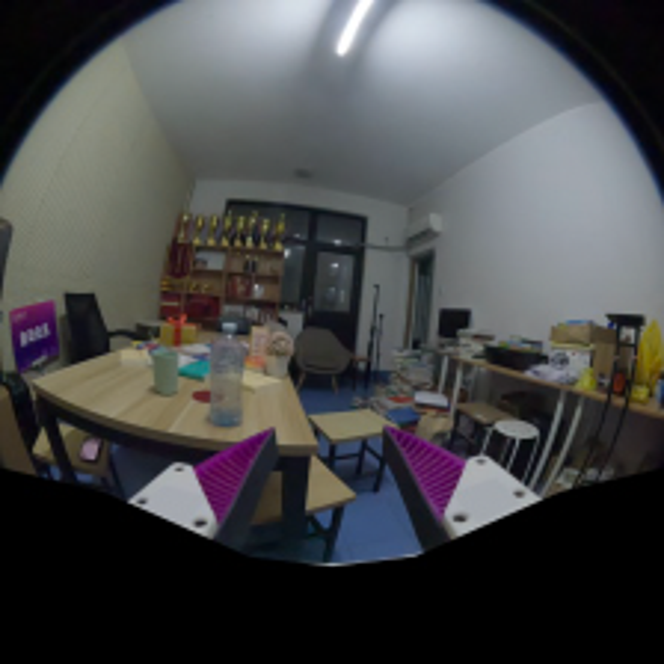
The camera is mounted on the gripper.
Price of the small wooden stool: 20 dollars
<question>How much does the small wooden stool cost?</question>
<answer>20 dollars</answer>
<question>How far into the scene is the long wooden table near (120,395), counting from the camera (m)?</question>
<answer>0.5 meters</answer>
<question>how far the shelf near (232,262) from the spot near (540,377)
Report lengths in m.</question>
<answer>3.8 meters</answer>
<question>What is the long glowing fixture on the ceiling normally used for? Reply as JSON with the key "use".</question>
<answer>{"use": "lighting the room"}</answer>
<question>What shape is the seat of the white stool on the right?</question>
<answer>The seat of the white stool is round.</answer>
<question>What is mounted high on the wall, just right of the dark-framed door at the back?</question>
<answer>An air conditioner</answer>
